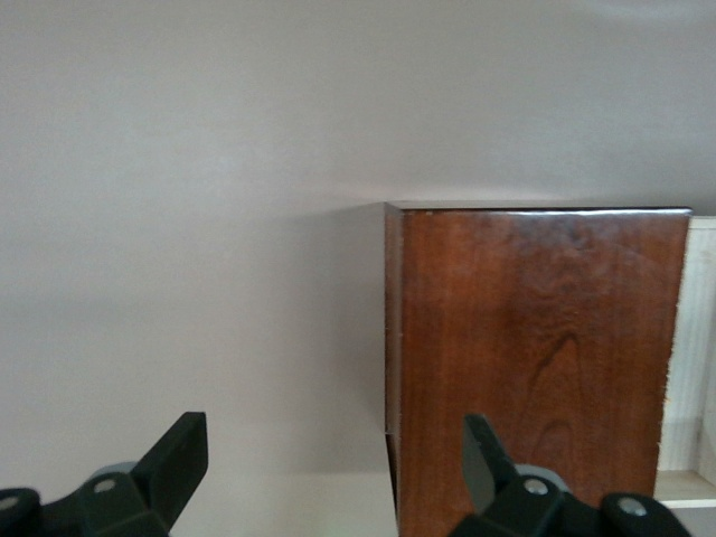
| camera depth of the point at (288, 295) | 61.1 cm. |
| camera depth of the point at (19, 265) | 59.9 cm. |
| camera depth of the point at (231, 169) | 57.8 cm. |
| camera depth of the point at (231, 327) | 61.9 cm. |
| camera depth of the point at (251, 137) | 57.0 cm. |
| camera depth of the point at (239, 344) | 62.3 cm. |
